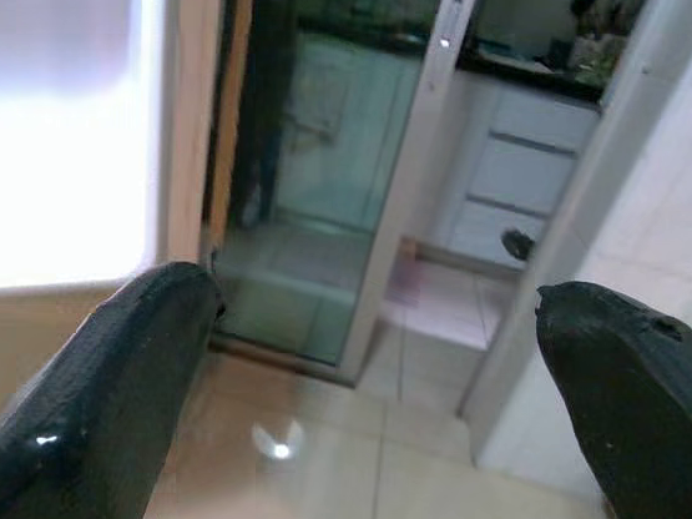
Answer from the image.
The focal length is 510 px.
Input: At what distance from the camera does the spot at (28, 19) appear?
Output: roughly 0.254 m
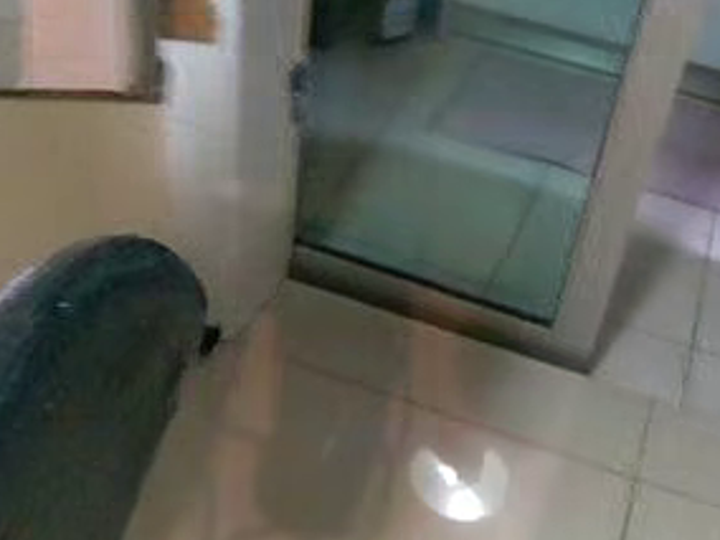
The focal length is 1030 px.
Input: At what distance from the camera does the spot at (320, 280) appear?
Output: roughly 1.193 m
